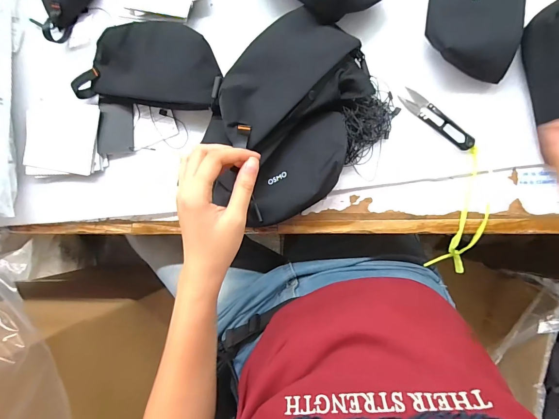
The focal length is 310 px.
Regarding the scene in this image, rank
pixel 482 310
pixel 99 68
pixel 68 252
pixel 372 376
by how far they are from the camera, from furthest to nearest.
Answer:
pixel 68 252
pixel 482 310
pixel 99 68
pixel 372 376

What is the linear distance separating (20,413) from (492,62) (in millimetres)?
675

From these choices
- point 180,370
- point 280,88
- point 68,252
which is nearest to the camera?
point 180,370

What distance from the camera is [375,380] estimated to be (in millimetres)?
263

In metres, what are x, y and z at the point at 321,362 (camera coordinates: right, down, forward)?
(0.040, 0.143, 0.286)

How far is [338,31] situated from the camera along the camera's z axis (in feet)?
1.182

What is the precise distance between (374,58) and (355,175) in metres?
0.149

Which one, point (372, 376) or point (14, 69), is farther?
point (14, 69)

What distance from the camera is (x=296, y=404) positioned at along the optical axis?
0.265 meters

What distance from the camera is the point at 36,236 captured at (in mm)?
1000

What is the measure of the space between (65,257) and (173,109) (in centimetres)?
102.2

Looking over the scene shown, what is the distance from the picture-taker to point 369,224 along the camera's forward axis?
384 mm

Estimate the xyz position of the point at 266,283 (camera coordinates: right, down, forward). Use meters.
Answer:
(-0.019, 0.108, 0.443)

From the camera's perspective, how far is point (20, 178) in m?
0.454

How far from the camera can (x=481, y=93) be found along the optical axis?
36.5cm

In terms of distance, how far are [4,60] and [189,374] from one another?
52.3cm

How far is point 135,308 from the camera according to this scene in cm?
64.7

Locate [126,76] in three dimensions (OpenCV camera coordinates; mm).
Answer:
(-205, -178, 411)

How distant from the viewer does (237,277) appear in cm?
47.4

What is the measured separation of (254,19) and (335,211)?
28.4cm

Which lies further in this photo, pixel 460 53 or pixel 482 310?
pixel 482 310

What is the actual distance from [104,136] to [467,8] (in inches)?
18.92

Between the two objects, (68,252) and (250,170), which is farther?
(68,252)
